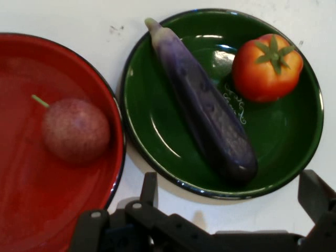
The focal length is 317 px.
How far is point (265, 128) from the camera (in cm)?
36.9
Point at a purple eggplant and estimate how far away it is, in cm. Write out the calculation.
Location: (207, 102)
Edge pixels: (159, 24), (245, 182)
Size in pixels = √((245 - 159)² + (182 - 24)²) = 180 px
Real size ≈ 19.5 cm
Depth = focal length × real size / size in pixels = 317 × 19.5 / 180 = 34.3 cm
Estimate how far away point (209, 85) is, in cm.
33.8
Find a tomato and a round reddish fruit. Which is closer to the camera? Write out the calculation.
Tomato: pixel (267, 67), depth ≈ 32.5 cm
Round reddish fruit: pixel (75, 130), depth ≈ 28.5 cm
Compare the depths: 28.5 < 32.5
Answer: round reddish fruit
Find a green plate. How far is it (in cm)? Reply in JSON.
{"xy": [283, 136], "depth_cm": 36.6}
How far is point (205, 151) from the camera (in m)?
0.337
